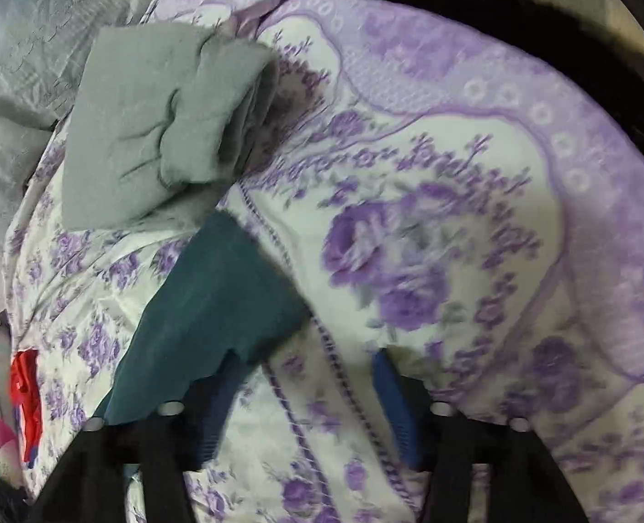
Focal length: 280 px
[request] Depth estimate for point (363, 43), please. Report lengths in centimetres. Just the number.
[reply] 14.9
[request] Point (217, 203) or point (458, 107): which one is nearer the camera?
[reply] point (458, 107)
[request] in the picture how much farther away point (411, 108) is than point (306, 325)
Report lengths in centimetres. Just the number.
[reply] 2.3
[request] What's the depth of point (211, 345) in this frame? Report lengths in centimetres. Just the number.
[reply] 13.5
